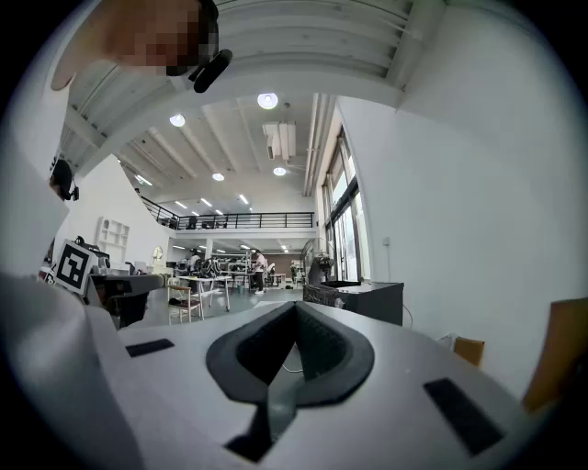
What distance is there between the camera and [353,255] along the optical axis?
294.3 centimetres

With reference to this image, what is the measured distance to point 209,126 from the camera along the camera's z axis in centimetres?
389.7

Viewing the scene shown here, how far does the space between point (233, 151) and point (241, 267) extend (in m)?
5.168

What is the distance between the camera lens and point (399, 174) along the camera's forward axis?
109.7 centimetres

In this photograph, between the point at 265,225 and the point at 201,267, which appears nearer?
the point at 201,267

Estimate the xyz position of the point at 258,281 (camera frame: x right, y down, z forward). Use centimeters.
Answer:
(-139.2, 179.4, 489.8)

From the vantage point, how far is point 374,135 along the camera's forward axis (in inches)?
54.75

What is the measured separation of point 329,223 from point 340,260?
1654mm

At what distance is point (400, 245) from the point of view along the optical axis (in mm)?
1152

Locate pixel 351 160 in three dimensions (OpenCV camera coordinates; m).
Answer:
(1.320, -1.746, 2.962)

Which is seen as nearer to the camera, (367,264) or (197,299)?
(197,299)

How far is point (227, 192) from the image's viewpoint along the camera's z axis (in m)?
6.640

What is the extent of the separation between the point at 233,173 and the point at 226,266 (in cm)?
475.1

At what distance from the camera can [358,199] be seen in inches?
107.60

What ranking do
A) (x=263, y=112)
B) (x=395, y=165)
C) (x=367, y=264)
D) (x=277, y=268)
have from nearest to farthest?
(x=395, y=165) → (x=367, y=264) → (x=263, y=112) → (x=277, y=268)

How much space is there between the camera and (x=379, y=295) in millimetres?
664

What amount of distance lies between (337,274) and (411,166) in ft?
11.415

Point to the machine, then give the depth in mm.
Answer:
[356, 298], 602 mm
